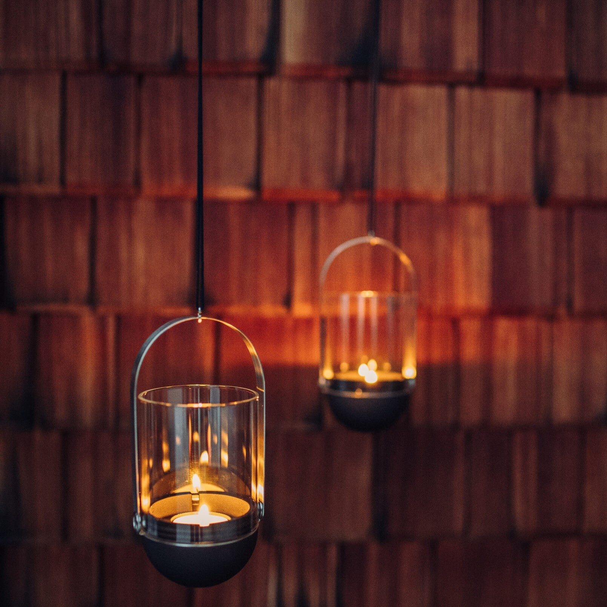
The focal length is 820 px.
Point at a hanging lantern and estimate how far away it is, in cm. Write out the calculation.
Location: (198, 470)
Edge pixels: (196, 315), (200, 585)
Apparent size = √((200 − 196)² + (585 − 315)²) = 270 px
Physical size ≈ 19.0 cm
Distance = focal length × physical size ÷ apparent size = 820 × 19.0 ÷ 270 = 57.7 cm
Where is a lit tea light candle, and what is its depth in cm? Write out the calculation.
Location: (201, 518)
Edge pixels: (170, 519), (229, 517)
Apparent size = √((229 − 170)² + (519 − 517)²) = 59 px
Physical size ≈ 3.8 cm
Distance = focal length × physical size ÷ apparent size = 820 × 3.8 ÷ 59 = 52.8 cm
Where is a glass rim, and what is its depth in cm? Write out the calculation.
Location: (198, 404)
Edge pixels: (137, 397), (258, 395)
Apparent size = √((258 − 137)² + (397 − 395)²) = 121 px
Physical size ≈ 8.2 cm
Distance = focal length × physical size ÷ apparent size = 820 × 8.2 ÷ 121 = 55.6 cm
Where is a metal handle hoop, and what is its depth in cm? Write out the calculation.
Location: (136, 377)
Edge pixels: (134, 509), (236, 328)
Apparent size = √((236 − 134)² + (509 − 328)²) = 208 px
Physical size ≈ 14.3 cm
Distance = focal length × physical size ÷ apparent size = 820 × 14.3 ÷ 208 = 56.4 cm
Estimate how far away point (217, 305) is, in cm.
79.0
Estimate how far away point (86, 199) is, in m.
0.787
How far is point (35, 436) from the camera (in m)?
0.789
